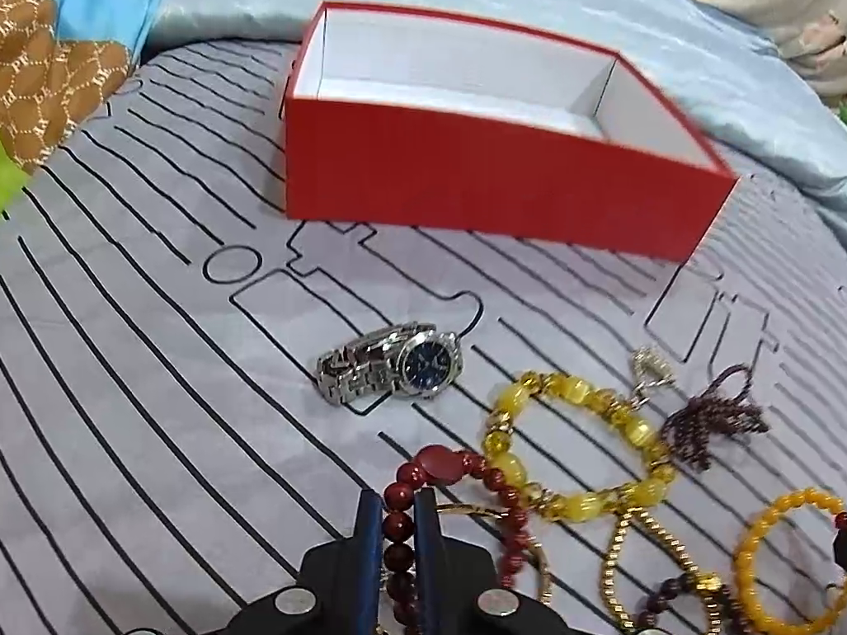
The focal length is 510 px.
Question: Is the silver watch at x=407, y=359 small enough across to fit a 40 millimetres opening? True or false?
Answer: true

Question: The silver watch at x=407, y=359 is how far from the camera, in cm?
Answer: approx. 18.1 centimetres

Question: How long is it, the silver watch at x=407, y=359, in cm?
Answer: approx. 5.4 centimetres

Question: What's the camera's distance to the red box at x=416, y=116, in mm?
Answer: approx. 189 millimetres

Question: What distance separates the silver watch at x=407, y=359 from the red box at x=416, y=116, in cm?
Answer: approx. 10.0 centimetres

